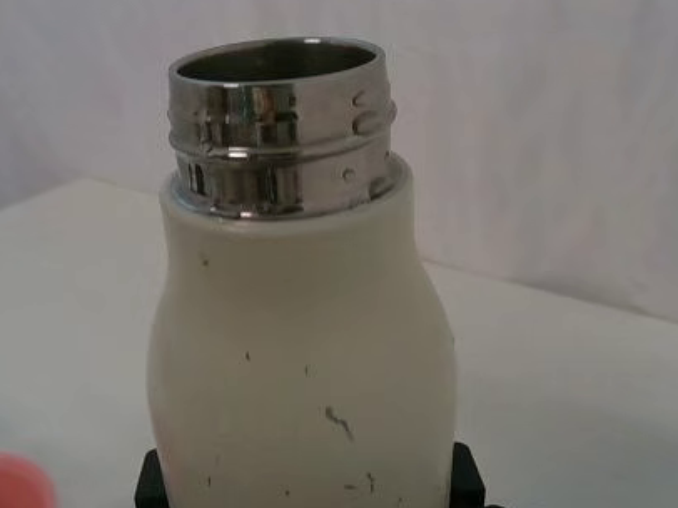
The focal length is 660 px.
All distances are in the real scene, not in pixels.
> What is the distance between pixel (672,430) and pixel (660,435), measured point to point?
8 mm.
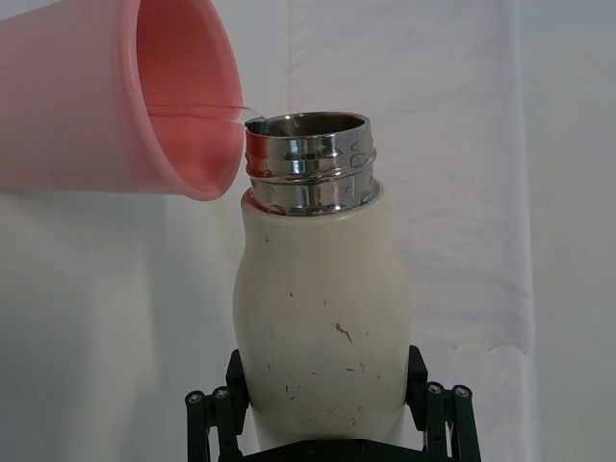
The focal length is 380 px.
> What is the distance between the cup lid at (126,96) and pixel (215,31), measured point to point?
60 mm.
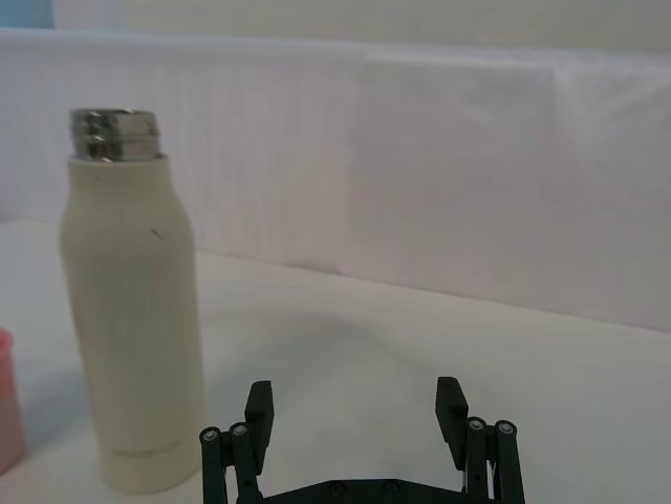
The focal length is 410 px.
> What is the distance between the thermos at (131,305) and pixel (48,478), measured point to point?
151 mm.
